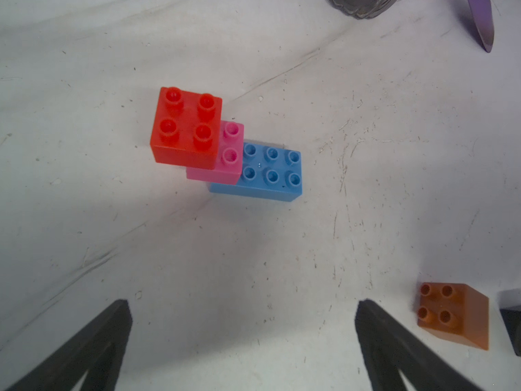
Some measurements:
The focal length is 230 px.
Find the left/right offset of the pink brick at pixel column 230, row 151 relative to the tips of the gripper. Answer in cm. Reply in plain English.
Centering the tool tip on the pink brick at pixel column 230, row 151 calls for a sideways translation of 0.9 cm to the left.
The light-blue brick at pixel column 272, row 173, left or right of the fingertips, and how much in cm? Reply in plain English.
With respect to the gripper tips, the lateral displacement of the light-blue brick at pixel column 272, row 173 is 1.8 cm to the right.
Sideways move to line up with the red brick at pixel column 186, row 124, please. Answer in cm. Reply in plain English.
The lateral move that lines the hand up with the red brick at pixel column 186, row 124 is 3.0 cm to the left.
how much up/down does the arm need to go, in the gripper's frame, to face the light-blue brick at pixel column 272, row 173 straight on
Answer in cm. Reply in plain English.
From the hand camera's perspective, the light-blue brick at pixel column 272, row 173 is offset from the gripper centerline by 2.3 cm up.
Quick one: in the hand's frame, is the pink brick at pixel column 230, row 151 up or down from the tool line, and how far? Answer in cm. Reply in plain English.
For the arm to point straight at the pink brick at pixel column 230, row 151, its up/down shift in the gripper's frame is 4.4 cm up.
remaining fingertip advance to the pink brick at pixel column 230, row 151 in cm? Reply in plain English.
Along the gripper's pointing direction, the pink brick at pixel column 230, row 151 lies ahead of the fingertips by 6.2 cm.
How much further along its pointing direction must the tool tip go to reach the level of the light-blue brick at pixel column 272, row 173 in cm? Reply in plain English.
Moving straight along its axis, the tool tip reaches the level of the light-blue brick at pixel column 272, row 173 after 8.0 cm.
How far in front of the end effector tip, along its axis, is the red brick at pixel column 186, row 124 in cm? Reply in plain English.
The along-axis distance from the fingertips to the red brick at pixel column 186, row 124 works out to 5.1 cm.
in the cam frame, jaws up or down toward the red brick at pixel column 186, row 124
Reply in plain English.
For the fingers to point right at the red brick at pixel column 186, row 124, the wrist-cam view says move up.
